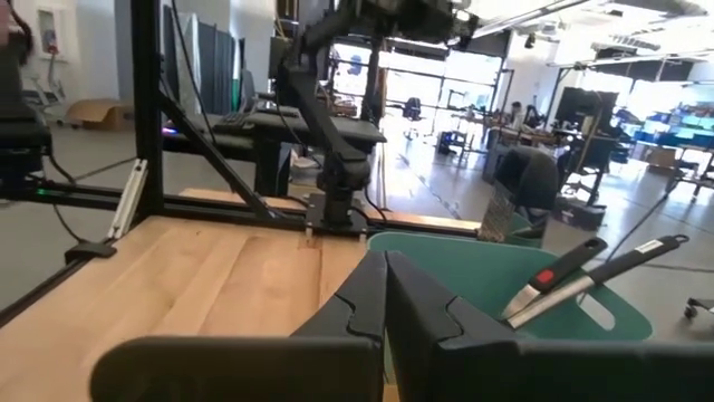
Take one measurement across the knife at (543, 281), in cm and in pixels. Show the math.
Actual size ≈ 15.3 cm
Opposite edges: (502, 313), (601, 239)
Size in pixels = √((601 − 502)² + (313 − 239)²) = 124 px
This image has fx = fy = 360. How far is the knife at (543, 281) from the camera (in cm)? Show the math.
Depth = focal length × actual size / size in pixels = 360 × 15.3 / 124 = 44.4 cm
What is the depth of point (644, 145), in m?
4.668
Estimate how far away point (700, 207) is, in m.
4.874
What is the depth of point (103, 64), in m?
4.324
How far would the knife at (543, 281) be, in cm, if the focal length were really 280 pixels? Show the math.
Depth = focal length × actual size / size in pixels = 280 × 15.3 / 124 = 34.5 cm
